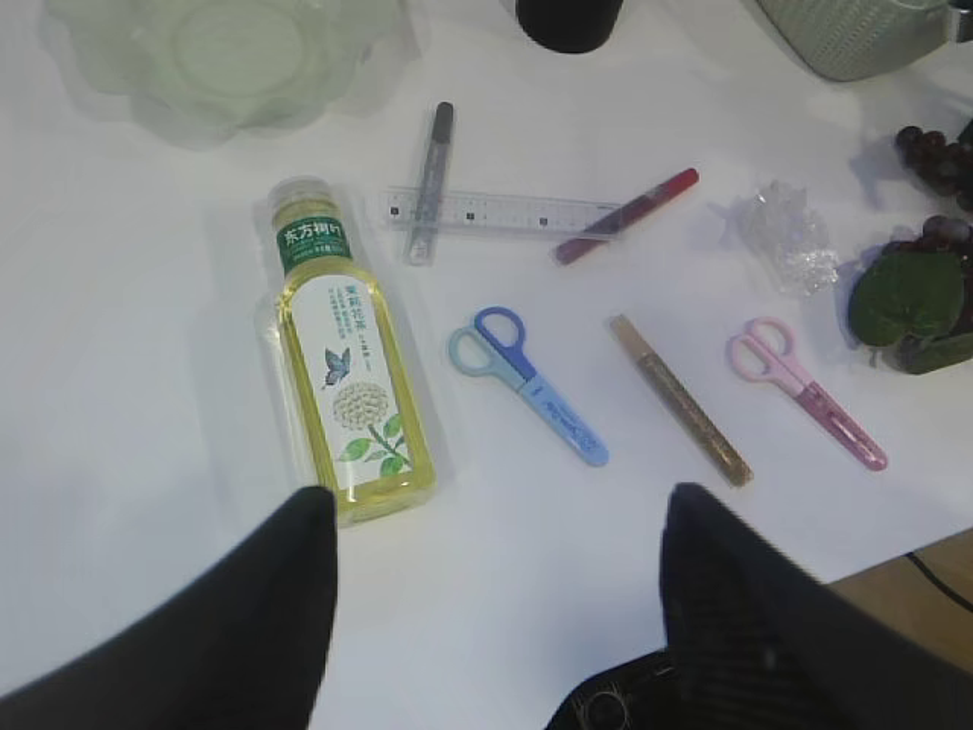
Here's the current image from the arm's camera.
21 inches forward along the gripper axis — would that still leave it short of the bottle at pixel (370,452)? no
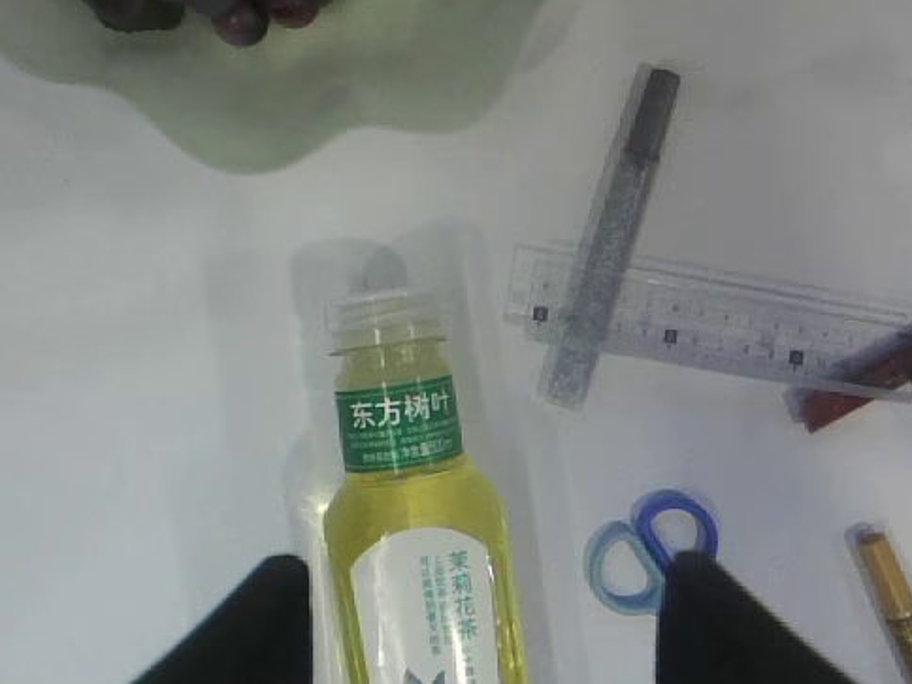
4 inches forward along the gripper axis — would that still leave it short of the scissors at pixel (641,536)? yes
